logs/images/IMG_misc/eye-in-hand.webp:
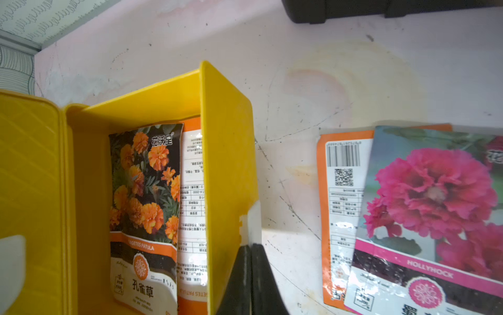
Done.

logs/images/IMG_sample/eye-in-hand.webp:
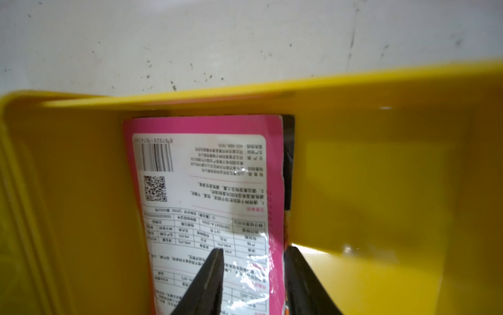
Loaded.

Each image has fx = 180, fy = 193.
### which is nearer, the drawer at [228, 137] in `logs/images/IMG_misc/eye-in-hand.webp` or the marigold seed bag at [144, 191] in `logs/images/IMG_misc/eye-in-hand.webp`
The drawer is in front.

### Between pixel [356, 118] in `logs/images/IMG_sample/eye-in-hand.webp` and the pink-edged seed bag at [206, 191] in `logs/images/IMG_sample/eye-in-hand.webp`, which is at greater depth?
The pink-edged seed bag at [206, 191] in `logs/images/IMG_sample/eye-in-hand.webp`, it's more distant.

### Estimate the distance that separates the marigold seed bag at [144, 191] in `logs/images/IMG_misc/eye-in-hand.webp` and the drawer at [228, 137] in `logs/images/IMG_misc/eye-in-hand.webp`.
It comes to 0.122 m.

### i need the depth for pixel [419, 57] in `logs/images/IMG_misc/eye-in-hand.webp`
Depth: 0.162 m.

